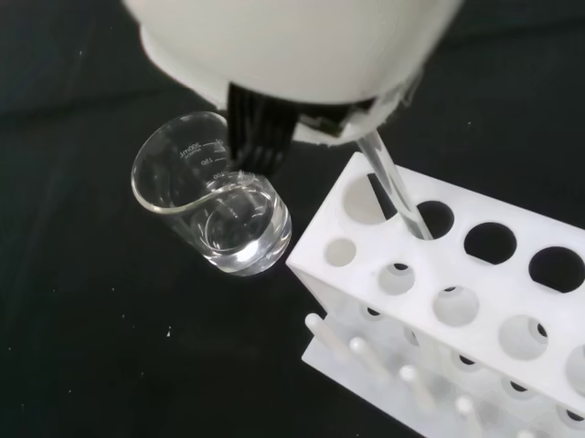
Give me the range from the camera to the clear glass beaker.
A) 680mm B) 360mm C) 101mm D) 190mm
B
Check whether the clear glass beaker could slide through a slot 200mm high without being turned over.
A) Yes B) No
A
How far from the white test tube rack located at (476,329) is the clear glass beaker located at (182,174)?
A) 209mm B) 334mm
A
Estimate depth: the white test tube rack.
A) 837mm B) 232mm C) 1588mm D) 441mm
B
